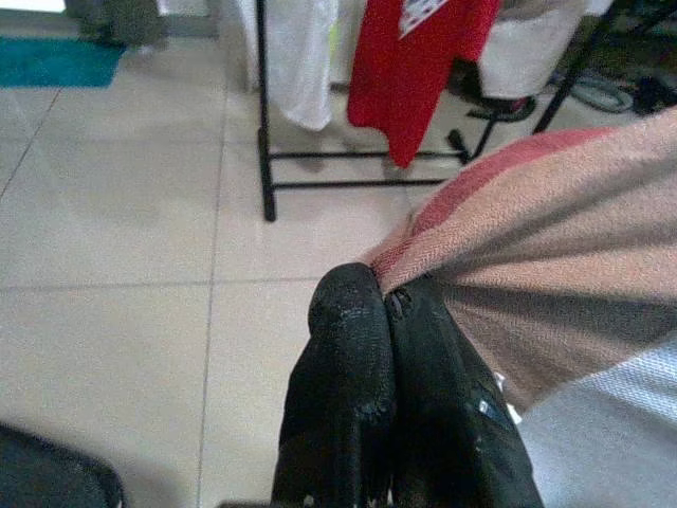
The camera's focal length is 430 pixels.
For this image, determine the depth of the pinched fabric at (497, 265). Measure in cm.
roughly 9.3 cm
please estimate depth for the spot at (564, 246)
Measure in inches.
roughly 3.4 in
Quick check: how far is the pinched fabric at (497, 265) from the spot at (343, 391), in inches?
roughly 2.0 in
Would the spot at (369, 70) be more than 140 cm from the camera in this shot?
no
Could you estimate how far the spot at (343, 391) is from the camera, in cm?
roughly 5.9 cm
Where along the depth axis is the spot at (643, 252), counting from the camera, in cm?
roughly 8.1 cm
